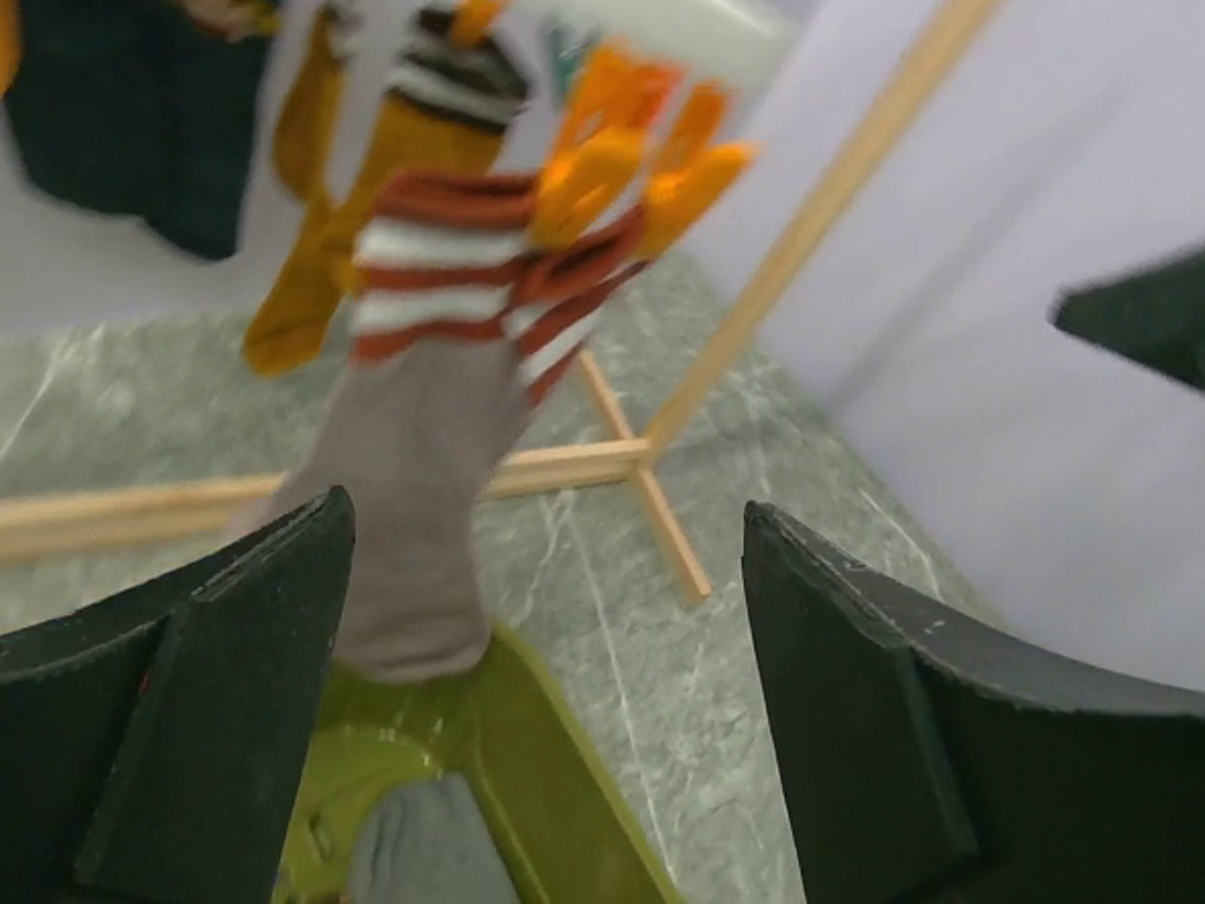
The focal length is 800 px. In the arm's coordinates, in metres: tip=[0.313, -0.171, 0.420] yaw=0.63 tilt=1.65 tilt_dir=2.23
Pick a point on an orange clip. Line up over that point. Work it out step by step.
Orange clip: at (484, 11)
Spot straight below the gripper: below the picture
Error right in the picture: about -0.034 m
Error up in the picture: about 0.329 m
Picture right, in the arm's axes = (cos(yaw), sin(yaw)) = (cos(0.63), sin(0.63)) = (0.808, 0.589)
Picture up, in the arm's axes = (-sin(yaw), cos(yaw)) = (-0.589, 0.808)
Move = error right * picture right + error up * picture up = -0.034 * (0.808, 0.589) + 0.329 * (-0.589, 0.808) = (-0.221, 0.246) m
Goal = tip + move = (0.313, -0.171) + (-0.221, 0.246) = (0.092, 0.075) m
Length of the move = sqrt((-0.221)^2 + 0.246^2) = 0.331 m
Lined up before moving (within 0.02 m)? 0.331 >= 0.02, so no
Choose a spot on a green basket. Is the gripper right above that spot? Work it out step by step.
Green basket: at (496, 722)
Spot straight below the gripper: below the picture
Error right in the picture: about 0.071 m
Error up in the picture: about 0.088 m
Picture right, in the arm's axes = (cos(yaw), sin(yaw)) = (cos(0.63), sin(0.63)) = (0.808, 0.589)
Picture up, in the arm's axes = (-sin(yaw), cos(yaw)) = (-0.589, 0.808)
Move = error right * picture right + error up * picture up = 0.071 * (0.808, 0.589) + 0.088 * (-0.589, 0.808) = (0.006, 0.113) m
Goal = tip + move = (0.313, -0.171) + (0.006, 0.113) = (0.319, -0.058) m
Length of the move = sqrt(0.006^2 + 0.113^2) = 0.113 m
Lined up (within 0.02 m)? 0.113 >= 0.02, so no
